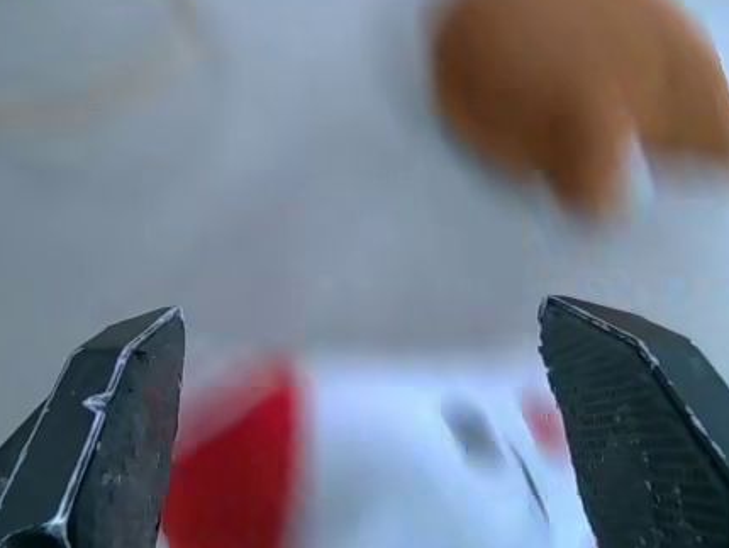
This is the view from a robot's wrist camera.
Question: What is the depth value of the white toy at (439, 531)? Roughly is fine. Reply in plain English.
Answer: Roughly 126 mm from the viewpoint.

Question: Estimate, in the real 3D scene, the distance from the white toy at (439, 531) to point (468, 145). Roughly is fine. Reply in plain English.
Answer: 127 mm or so.

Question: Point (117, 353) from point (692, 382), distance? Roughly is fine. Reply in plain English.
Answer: About 64 mm.

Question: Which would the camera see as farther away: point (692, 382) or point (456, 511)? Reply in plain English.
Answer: Farther: point (456, 511)

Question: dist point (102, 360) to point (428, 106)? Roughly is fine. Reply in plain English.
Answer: Best guess: 168 mm.

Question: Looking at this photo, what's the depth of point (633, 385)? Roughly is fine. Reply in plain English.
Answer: 82 mm, roughly.

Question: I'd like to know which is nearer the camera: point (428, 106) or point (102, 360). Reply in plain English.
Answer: Point (102, 360) is closer.

